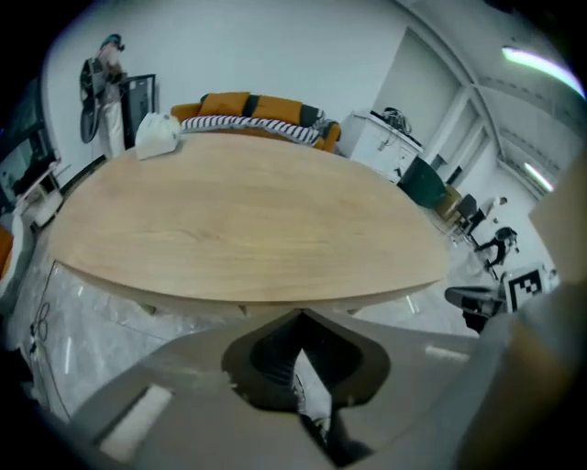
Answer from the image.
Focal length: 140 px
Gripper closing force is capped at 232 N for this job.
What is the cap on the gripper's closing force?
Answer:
232 N
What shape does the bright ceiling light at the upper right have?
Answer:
A long, thin strip
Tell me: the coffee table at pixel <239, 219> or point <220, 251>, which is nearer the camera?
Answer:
point <220, 251>
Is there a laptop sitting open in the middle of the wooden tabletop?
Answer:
No, there isn't.
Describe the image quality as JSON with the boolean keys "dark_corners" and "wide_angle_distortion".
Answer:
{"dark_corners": true, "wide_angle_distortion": true}
